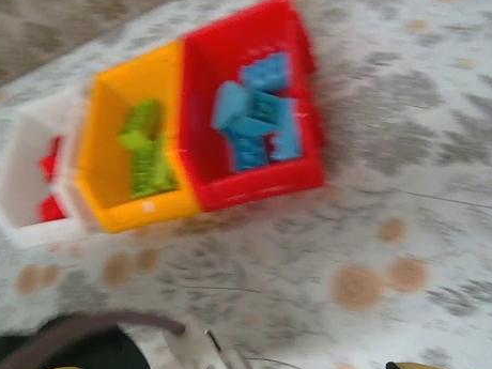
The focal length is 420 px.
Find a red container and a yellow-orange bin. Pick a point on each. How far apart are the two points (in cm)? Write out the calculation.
Red container: pixel (235, 41), depth ≈ 42.2 cm
Yellow-orange bin: pixel (150, 76), depth ≈ 46.7 cm
Gap in the image plane ≈ 9.7 cm
Depth gap = 46.7 - 42.2 = 4.5 cm
Straight-line distance = √(gap in the image plane² + depth gap²) = √(9.7² + 4.5²) = 10.7 cm
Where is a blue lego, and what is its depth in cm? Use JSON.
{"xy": [288, 137], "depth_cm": 37.7}
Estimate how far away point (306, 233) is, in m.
0.37
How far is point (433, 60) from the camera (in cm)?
37.4
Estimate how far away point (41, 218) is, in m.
0.53
